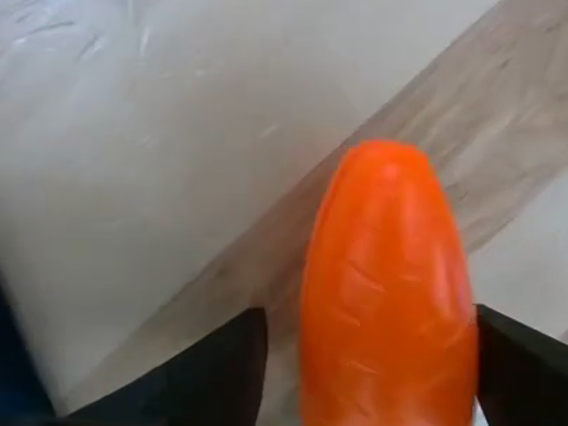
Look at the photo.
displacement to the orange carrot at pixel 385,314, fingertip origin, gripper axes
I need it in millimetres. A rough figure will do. 2 mm to the right; 17 mm up; 26 mm back
